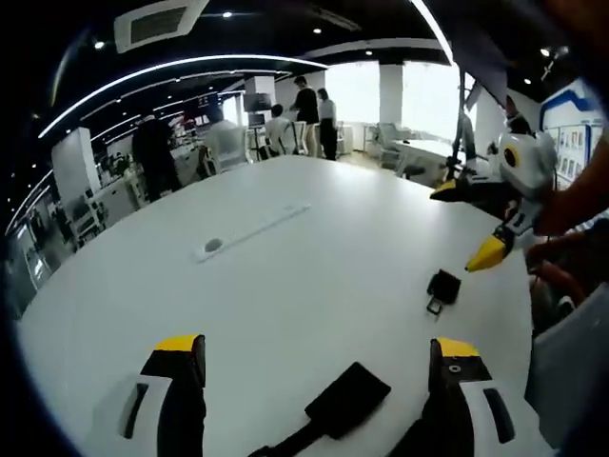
Of the surface at (279,173) and the surface at (376,372), which sits deeper in the scene?
=> My answer is the surface at (279,173).
How much distance separates the camera from the surface at (425,300)? Answer in m.
=> 0.271 m.
How far is the surface at (152,270) from me, looking through this camera? Answer in m.
=> 0.323 m.
the depth at the surface at (345,158)? Answer in m.
=> 3.856 m from the camera.
Depth to the surface at (349,159), please. Answer in m.
=> About 3.764 m.
